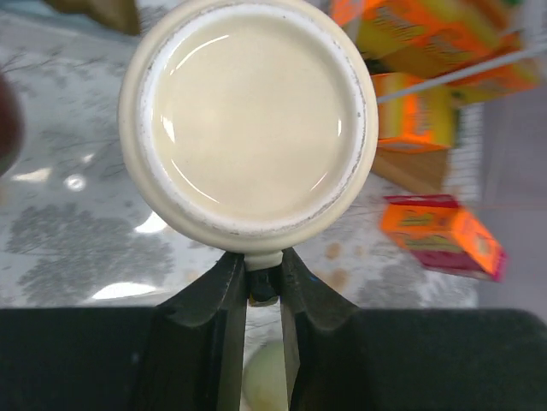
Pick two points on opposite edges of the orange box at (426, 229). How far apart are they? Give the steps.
True size ≈ 14.6 cm
Edges: (382, 220), (498, 244)
Size in pixels = √((498 - 382)² + (244 - 220)²) = 118 px
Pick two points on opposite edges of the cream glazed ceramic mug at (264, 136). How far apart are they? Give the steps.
True size ≈ 7.8 cm
Edges: (155, 27), (341, 213)
Size in pixels = √((341 - 155)² + (213 - 27)²) = 263 px
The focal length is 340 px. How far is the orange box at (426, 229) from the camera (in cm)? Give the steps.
Distance = focal length × true size / size in pixels = 340 × 14.6 / 118 = 42.1 cm
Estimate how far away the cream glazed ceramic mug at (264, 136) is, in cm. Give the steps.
Distance = focal length × true size / size in pixels = 340 × 7.8 / 263 = 10.1 cm
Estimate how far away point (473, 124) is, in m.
0.576
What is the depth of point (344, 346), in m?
0.038
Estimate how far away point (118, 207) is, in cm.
29.5
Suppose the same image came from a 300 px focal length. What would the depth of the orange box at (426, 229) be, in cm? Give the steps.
Distance = focal length × true size / size in pixels = 300 × 14.6 / 118 = 37.1 cm
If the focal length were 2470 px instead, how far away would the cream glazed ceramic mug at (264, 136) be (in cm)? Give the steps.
Distance = focal length × true size / size in pixels = 2470 × 7.8 / 263 = 73.3 cm
